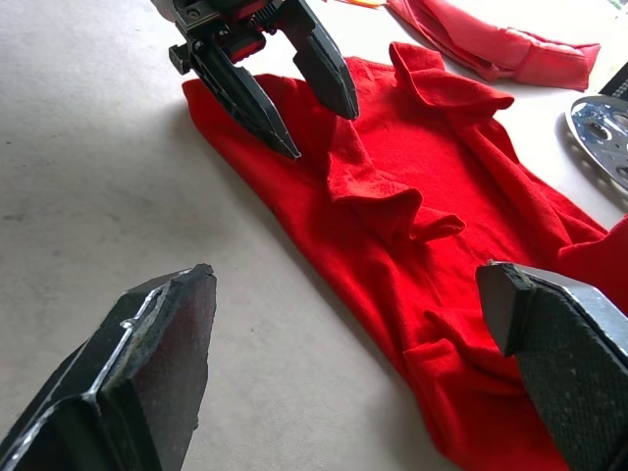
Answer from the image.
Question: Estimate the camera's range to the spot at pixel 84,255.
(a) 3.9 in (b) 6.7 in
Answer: b

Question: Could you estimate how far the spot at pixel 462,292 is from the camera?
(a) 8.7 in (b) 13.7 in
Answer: a

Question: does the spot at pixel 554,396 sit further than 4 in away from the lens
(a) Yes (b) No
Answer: b

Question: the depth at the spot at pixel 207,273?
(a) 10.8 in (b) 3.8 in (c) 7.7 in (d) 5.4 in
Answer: b

